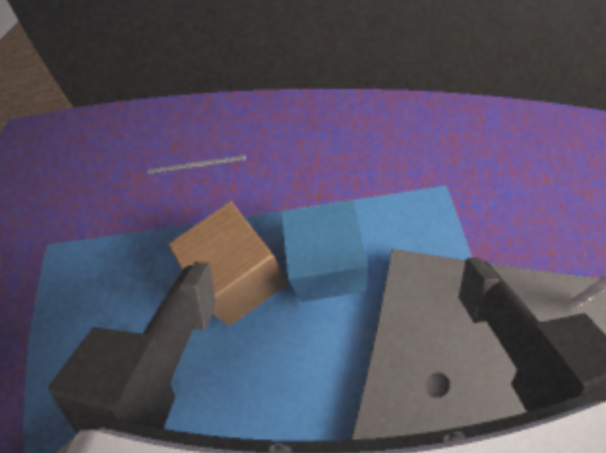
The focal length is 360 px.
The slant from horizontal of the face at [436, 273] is 0°.
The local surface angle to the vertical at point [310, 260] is 90°.
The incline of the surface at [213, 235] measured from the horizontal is 0°.
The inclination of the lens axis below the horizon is 60°.
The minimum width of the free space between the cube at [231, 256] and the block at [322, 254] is 6 mm.
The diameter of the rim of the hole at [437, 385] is 14 mm.
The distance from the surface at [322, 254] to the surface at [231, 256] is 46 mm.
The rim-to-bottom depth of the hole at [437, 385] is 5 mm.
